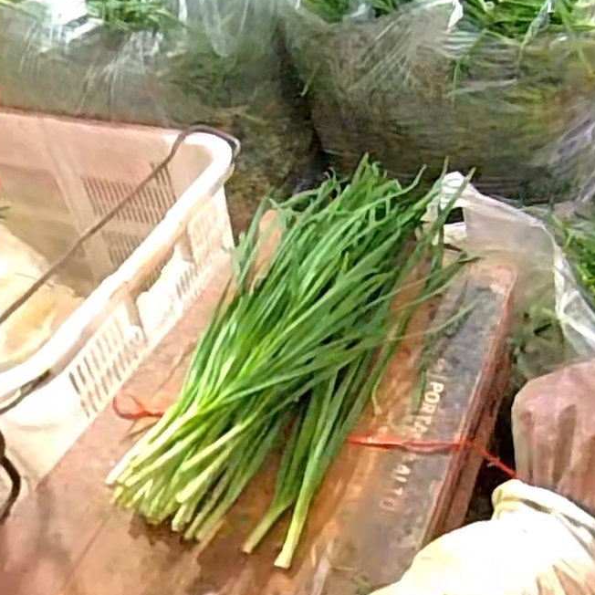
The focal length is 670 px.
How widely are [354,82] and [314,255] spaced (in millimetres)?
448

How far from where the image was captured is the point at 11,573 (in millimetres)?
576

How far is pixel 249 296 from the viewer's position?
0.69 meters

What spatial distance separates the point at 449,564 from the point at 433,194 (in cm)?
53.6

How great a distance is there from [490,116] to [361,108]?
0.21m

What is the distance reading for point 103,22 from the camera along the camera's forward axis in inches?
39.73

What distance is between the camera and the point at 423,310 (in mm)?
688

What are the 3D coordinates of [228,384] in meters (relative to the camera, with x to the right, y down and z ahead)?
(-0.051, 0.066, 0.567)

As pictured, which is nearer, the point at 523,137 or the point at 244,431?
the point at 244,431

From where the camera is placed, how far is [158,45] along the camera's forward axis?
961mm

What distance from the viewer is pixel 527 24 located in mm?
898

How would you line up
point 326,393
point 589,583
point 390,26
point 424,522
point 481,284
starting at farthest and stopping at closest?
1. point 390,26
2. point 481,284
3. point 326,393
4. point 424,522
5. point 589,583

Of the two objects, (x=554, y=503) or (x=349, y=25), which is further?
(x=349, y=25)

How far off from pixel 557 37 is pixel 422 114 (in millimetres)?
242

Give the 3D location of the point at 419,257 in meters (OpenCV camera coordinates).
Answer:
(0.135, -0.044, 0.738)

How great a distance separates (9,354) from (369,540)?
0.68 m

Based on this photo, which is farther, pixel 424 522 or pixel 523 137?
pixel 523 137

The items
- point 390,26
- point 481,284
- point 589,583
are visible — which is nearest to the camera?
point 589,583

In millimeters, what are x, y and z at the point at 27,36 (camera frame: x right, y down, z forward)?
(-401, -395, 1037)

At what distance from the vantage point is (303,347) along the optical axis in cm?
60.2

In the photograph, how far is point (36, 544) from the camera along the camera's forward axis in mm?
593

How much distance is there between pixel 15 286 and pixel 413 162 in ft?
2.13

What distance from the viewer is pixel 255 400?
1.877 feet
